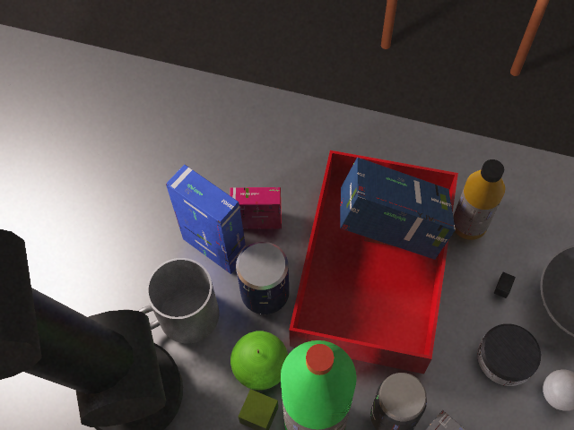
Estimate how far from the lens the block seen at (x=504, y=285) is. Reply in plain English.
Measured from the camera, the block seen at (x=504, y=285) is 119.2 cm away.

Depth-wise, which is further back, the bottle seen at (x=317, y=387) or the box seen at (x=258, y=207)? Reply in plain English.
Checking the bottle seen at (x=317, y=387) against the box seen at (x=258, y=207), the farther from the camera turns out to be the box.

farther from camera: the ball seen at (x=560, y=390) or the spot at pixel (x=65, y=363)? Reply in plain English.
Between the ball seen at (x=560, y=390) and the spot at pixel (x=65, y=363), the greater distance from the camera belongs to the ball seen at (x=560, y=390).

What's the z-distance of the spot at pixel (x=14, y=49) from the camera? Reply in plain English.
In this image, the depth of the spot at pixel (x=14, y=49) is roughly 143.6 cm.

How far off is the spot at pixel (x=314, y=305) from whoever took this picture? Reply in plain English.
In this image, the depth of the spot at pixel (x=314, y=305) is roughly 120.4 cm.

